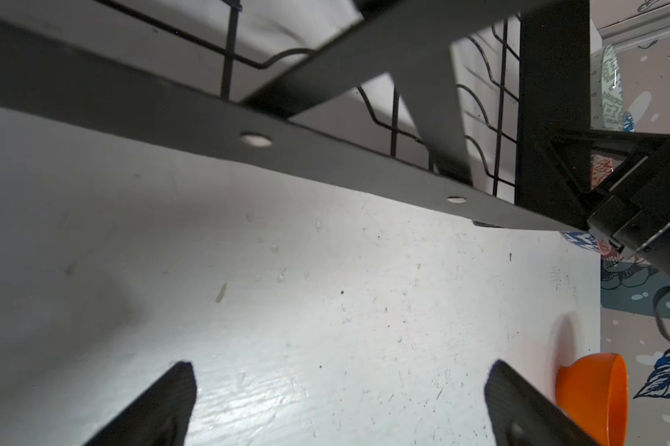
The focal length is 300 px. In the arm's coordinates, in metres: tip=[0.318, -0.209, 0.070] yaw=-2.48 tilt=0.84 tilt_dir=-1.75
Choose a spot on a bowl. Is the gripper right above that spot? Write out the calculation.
Bowl: pixel (594, 380)
Spot straight below the gripper: (255, 326)
Offset right in the picture ≈ 0.394 m
Offset up in the picture ≈ -0.129 m
Picture right, in the arm's axes = (cos(yaw), sin(yaw)) = (cos(-2.48), sin(-2.48)) = (-0.789, -0.614)
Picture up, in the arm's axes = (-sin(yaw), cos(yaw)) = (0.614, -0.789)
Move = offset right · picture right + offset up · picture up = 0.394 · (-0.789, -0.614) + (-0.129) · (0.614, -0.789) = (-0.390, -0.140) m
Target = tip + move = (0.318, -0.209) + (-0.390, -0.140) = (-0.072, -0.349) m
Distance to move = √((-0.390)² + (-0.140)²) = 0.414 m
Lined up (within 0.02 m)? 0.414 ≥ 0.02, so no
